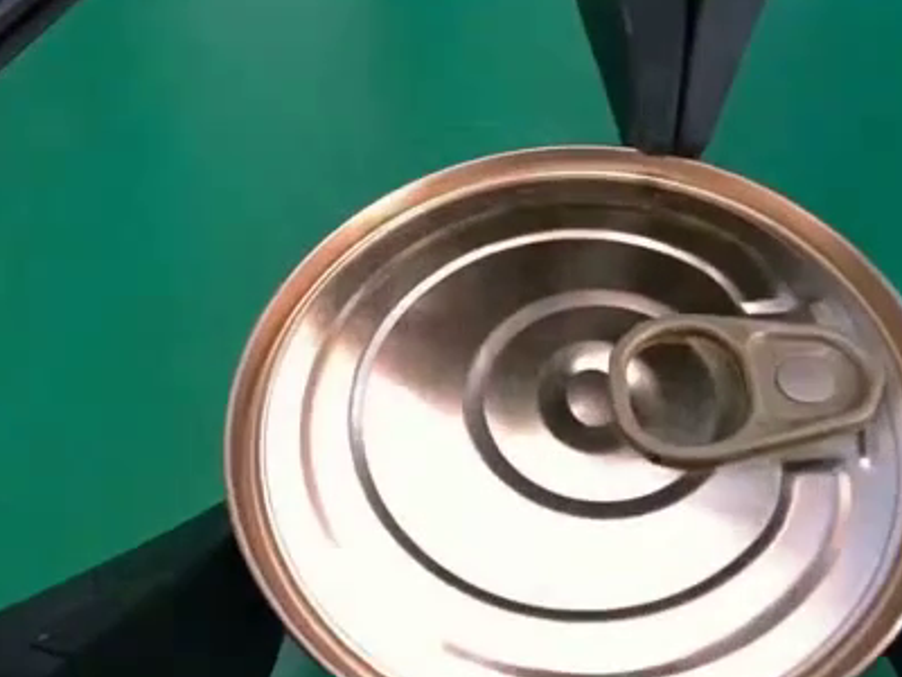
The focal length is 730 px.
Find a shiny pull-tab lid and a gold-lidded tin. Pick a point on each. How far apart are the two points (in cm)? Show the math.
Shiny pull-tab lid: pixel (810, 377), depth ≈ 8.6 cm
Gold-lidded tin: pixel (596, 605), depth ≈ 7.6 cm
Offset in the image plane ≈ 3.6 cm
Depth offset = 8.6 − 7.6 = 1.0 cm
Total distance = √(offset in the image plane² + depth offset²) = √(3.6² + 1.0²) = 3.7 cm
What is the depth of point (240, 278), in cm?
17.0
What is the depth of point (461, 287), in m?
0.095
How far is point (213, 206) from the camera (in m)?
0.186
